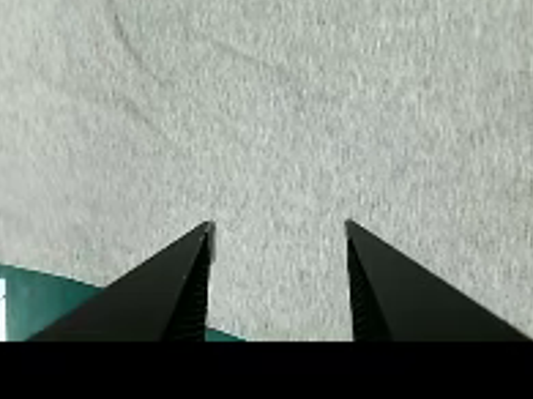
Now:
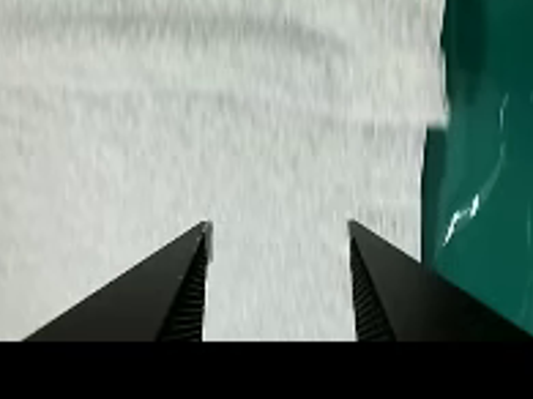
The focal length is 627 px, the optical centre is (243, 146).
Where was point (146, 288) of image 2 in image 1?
on the gripper
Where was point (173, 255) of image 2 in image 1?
on the gripper
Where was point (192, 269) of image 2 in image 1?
on the gripper
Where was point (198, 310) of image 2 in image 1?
on the gripper
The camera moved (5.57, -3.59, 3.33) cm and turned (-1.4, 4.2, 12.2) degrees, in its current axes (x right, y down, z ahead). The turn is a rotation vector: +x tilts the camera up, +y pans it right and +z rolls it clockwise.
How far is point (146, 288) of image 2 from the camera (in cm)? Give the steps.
In image 1: it moves with the camera, so can't triangulate
Depth: about 12.3 cm
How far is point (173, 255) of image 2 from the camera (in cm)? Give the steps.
In image 1: it moves with the camera, so can't triangulate
Depth: about 14.1 cm
